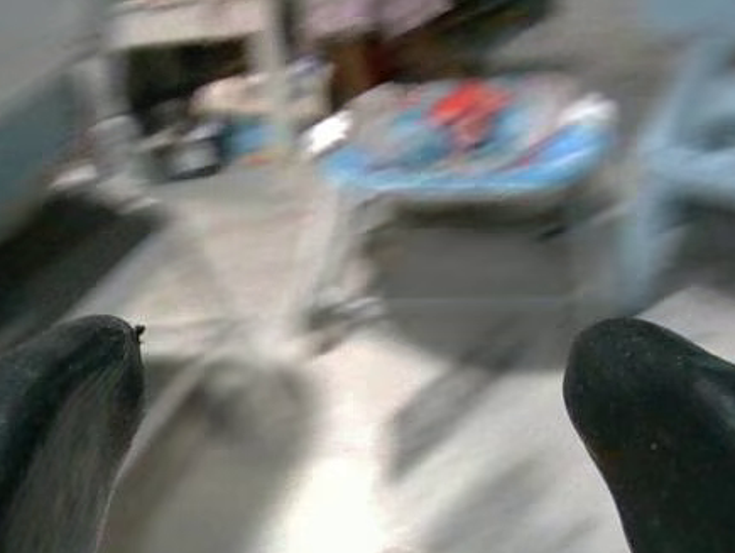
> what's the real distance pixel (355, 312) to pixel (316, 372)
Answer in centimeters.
Around 15.3 cm.
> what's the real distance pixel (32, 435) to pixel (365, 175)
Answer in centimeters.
Around 91.9 cm.
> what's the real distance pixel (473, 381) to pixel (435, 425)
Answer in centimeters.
Around 10.8 cm.
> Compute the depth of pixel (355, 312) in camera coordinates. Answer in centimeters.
122.3 cm.
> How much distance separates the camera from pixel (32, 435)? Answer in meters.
I'd say 0.062 m.
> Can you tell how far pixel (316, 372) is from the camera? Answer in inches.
I'd say 44.1 in.
